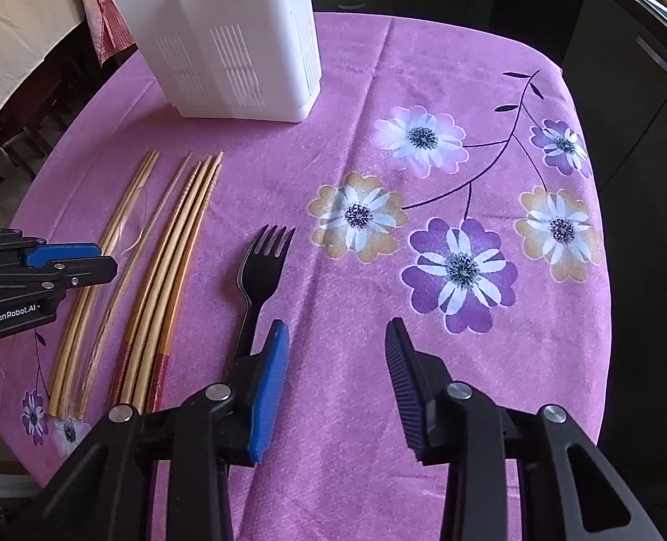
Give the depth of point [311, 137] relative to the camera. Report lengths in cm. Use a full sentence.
From the viewpoint of this photo, point [311, 137] is 23.5 cm away.

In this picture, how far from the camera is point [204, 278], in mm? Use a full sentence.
Seen from the camera, point [204, 278] lies at a depth of 199 mm.

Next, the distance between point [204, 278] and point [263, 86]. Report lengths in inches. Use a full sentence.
From point [204, 278] to point [263, 86] it is 5.6 in.

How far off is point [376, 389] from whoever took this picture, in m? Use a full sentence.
The range from the camera to point [376, 389] is 0.165 m.

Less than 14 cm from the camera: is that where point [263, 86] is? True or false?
false

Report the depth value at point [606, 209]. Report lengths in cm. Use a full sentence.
Point [606, 209] has a depth from the camera of 61.9 cm.

